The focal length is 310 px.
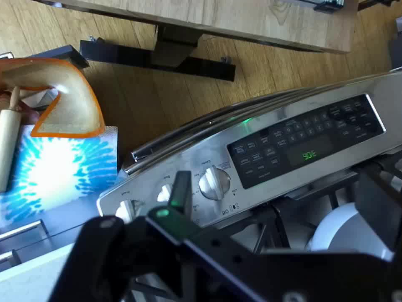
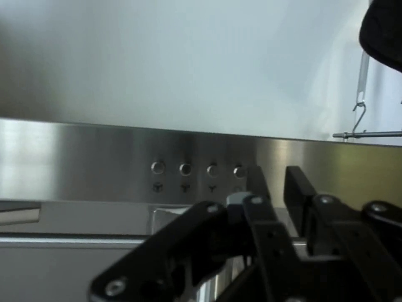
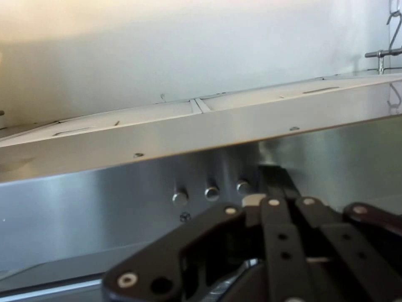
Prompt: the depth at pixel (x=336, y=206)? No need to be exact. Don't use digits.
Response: Eighteen centimetres.

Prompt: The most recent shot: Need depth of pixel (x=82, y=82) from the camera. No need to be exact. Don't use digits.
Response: Sixty-two centimetres.

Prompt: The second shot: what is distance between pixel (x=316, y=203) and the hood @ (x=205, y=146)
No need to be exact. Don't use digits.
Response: Nine centimetres.

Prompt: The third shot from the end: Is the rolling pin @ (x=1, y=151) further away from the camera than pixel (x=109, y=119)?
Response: Nope.

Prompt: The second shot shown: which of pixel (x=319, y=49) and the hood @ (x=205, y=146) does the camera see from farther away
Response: Pixel (x=319, y=49).

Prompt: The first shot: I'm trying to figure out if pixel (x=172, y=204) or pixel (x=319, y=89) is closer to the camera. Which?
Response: Pixel (x=172, y=204).

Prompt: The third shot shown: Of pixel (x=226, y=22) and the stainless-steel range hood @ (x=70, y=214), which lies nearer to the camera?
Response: The stainless-steel range hood @ (x=70, y=214).

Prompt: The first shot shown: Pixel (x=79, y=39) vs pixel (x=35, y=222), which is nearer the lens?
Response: Pixel (x=35, y=222).

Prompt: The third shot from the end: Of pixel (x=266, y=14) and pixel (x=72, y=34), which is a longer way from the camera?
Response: Pixel (x=72, y=34).

